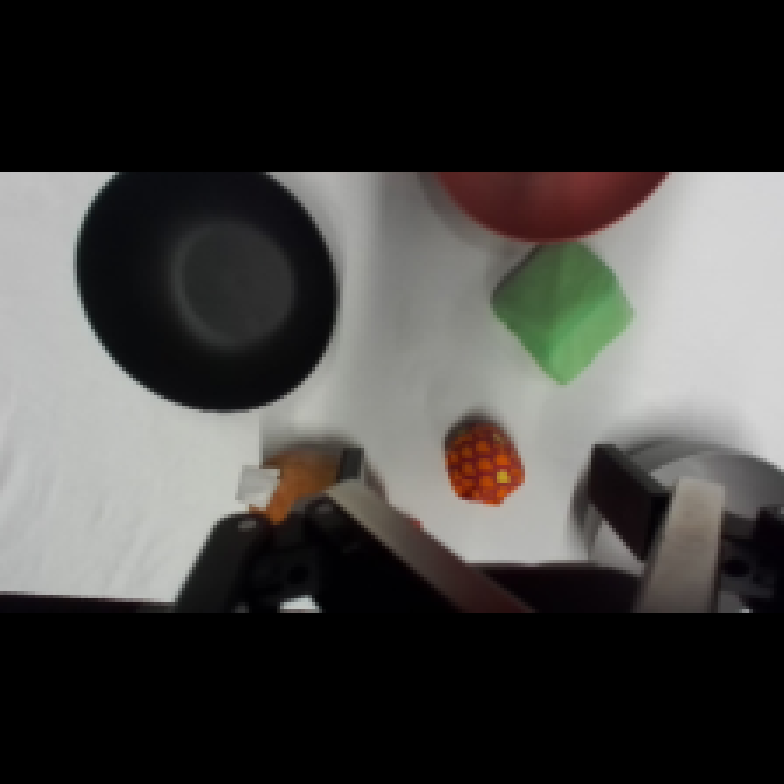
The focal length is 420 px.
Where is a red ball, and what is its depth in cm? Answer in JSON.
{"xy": [484, 463], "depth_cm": 34.7}
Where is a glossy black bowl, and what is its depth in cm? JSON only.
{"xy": [208, 288], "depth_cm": 34.9}
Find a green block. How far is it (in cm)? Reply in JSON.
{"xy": [561, 309], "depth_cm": 31.8}
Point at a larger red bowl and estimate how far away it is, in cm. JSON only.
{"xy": [551, 197], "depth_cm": 32.6}
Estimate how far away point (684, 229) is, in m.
0.341
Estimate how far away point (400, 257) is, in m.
0.345
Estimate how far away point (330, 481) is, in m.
0.344
